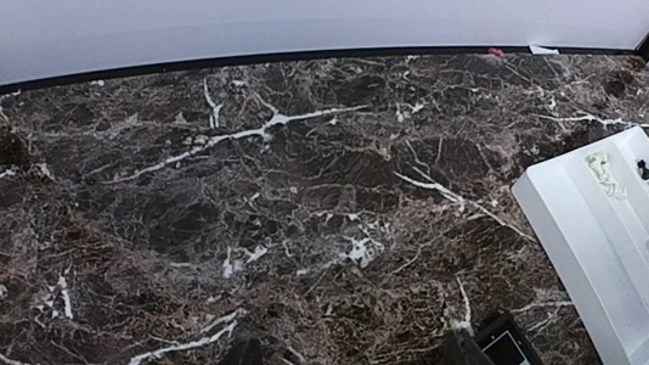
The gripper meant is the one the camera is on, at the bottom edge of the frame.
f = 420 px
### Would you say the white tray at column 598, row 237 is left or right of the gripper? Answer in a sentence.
For the white tray, it's right.

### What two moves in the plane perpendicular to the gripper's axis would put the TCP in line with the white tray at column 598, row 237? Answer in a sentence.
The gripper should go 29.3 cm to the right and 18.8 cm down.

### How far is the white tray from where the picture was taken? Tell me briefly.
Looks like 41.4 cm.

